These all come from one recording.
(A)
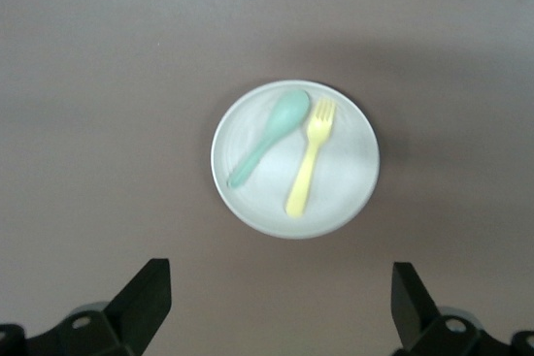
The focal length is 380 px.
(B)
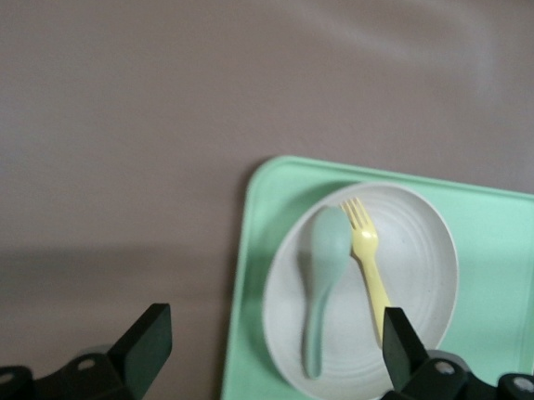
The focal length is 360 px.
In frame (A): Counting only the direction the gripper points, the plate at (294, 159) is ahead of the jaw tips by 31.0 cm.
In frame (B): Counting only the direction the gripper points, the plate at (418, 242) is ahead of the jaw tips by 16.7 cm.
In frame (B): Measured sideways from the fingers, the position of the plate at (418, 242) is 11.9 cm right.
